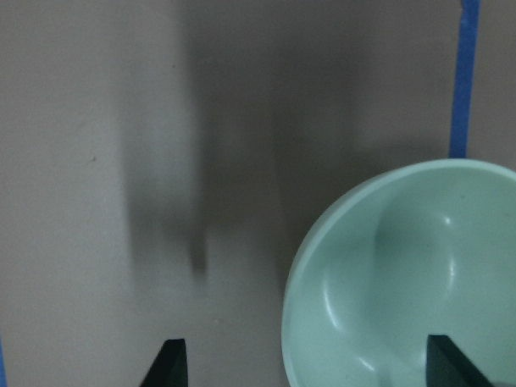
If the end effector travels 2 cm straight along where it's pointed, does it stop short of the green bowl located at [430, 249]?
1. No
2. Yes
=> 2.
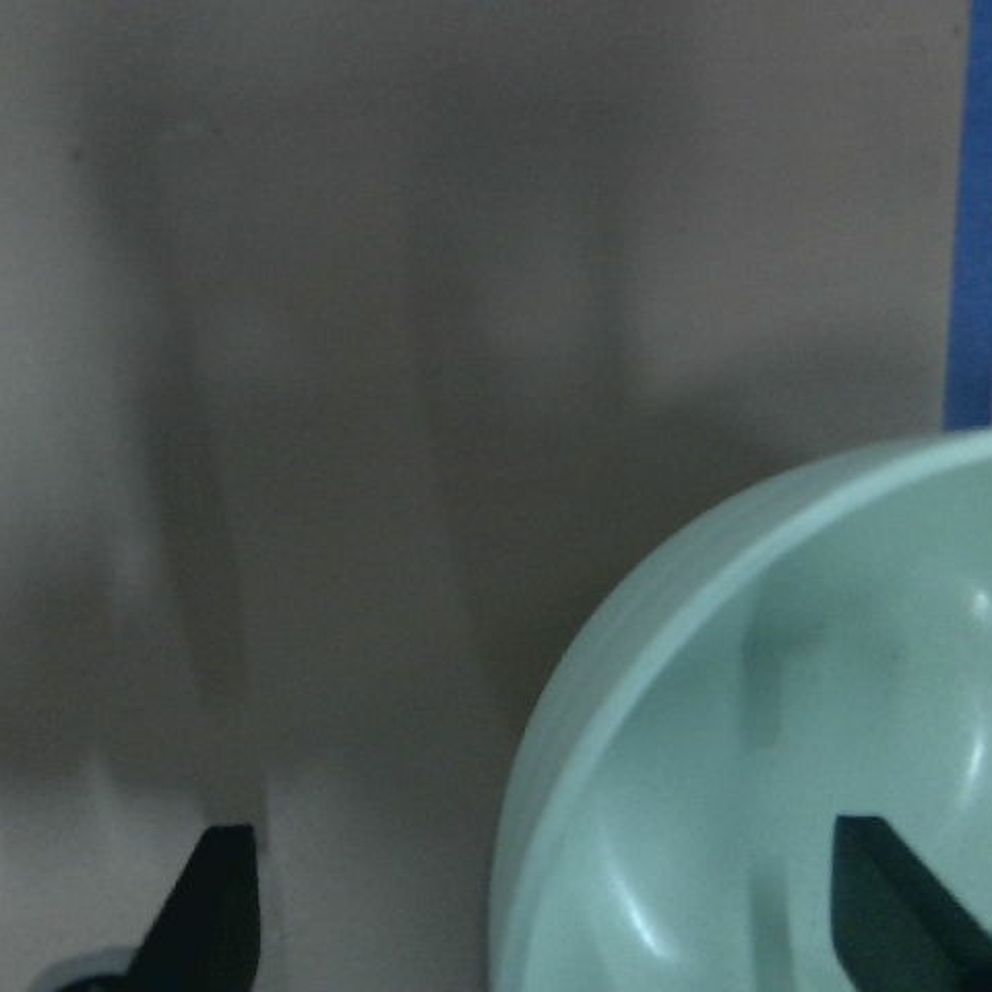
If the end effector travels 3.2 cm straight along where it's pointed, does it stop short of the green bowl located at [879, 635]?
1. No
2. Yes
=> 1.
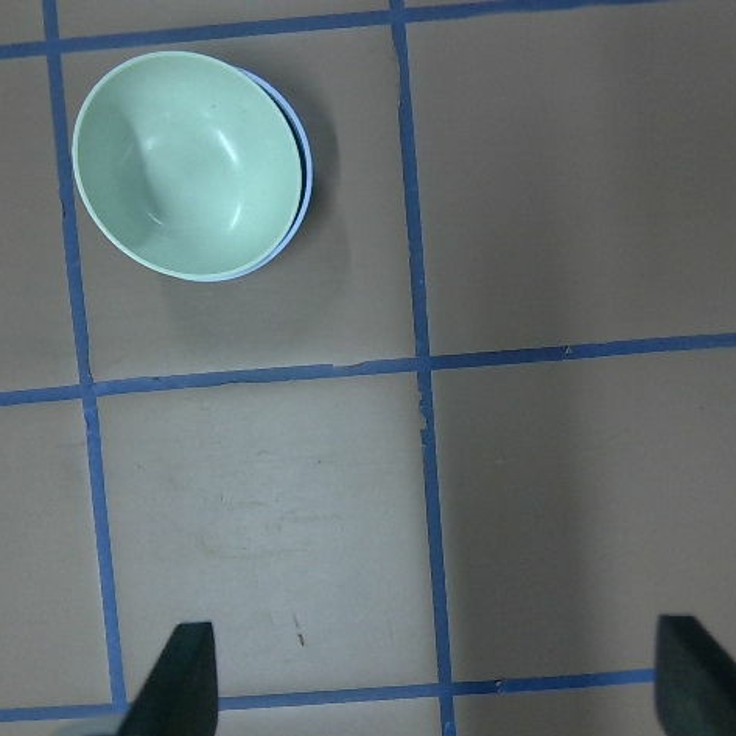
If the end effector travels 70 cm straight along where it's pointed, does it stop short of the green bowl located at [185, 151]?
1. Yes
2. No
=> 2.
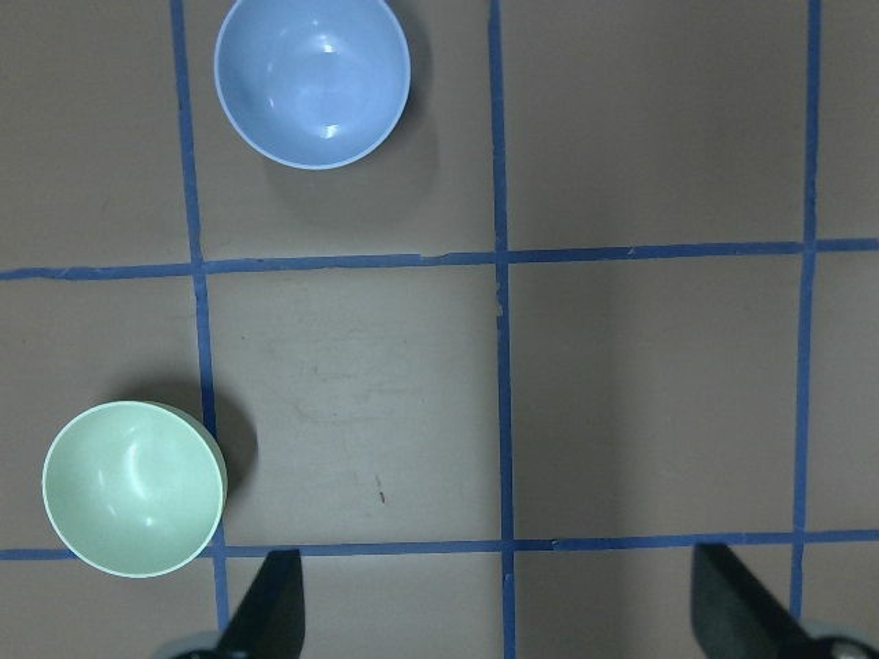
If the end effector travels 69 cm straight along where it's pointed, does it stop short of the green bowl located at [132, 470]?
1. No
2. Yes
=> 1.
